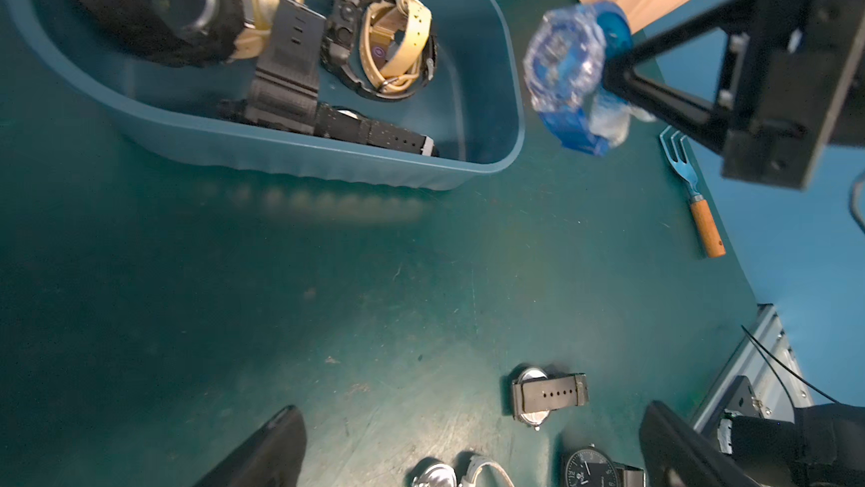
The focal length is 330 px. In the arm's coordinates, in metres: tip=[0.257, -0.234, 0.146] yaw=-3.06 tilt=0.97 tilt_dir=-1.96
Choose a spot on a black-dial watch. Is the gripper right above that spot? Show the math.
Black-dial watch: pixel (591, 474)
Spot straight below the gripper: (350, 375)
Offset right in the picture ≈ 0.179 m
Offset up in the picture ≈ -0.071 m
Picture right, in the arm's axes = (cos(yaw), sin(yaw)) = (cos(-3.06), sin(-3.06)) = (-0.997, -0.082)
Picture up, in the arm's axes = (-sin(yaw), cos(yaw)) = (0.082, -0.997)
Move = offset right · picture right + offset up · picture up = 0.179 · (-0.997, -0.082) + (-0.071) · (0.082, -0.997) = (-0.184, 0.056) m
Goal = tip + move = (0.257, -0.234) + (-0.184, 0.056) = (0.073, -0.178) m
Length of the move = √((-0.184)² + 0.056²) = 0.192 m
Lined up (within 0.02 m)? 0.192 ≥ 0.02, so no
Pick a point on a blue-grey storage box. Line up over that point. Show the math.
Blue-grey storage box: pixel (481, 142)
Spot straight below the gripper: (350, 375)
Offset right in the picture ≈ 0.081 m
Offset up in the picture ≈ 0.163 m
Picture right, in the arm's axes = (cos(yaw), sin(yaw)) = (cos(-3.06), sin(-3.06)) = (-0.997, -0.082)
Picture up, in the arm's axes = (-sin(yaw), cos(yaw)) = (0.082, -0.997)
Move = offset right · picture right + offset up · picture up = 0.081 · (-0.997, -0.082) + 0.163 · (0.082, -0.997) = (-0.067, -0.169) m
Goal = tip + move = (0.257, -0.234) + (-0.067, -0.169) = (0.190, -0.403) m
Length of the move = √((-0.067)² + (-0.169)²) = 0.182 m
Already lined up (within 0.02 m)? 0.182 ≥ 0.02, so no
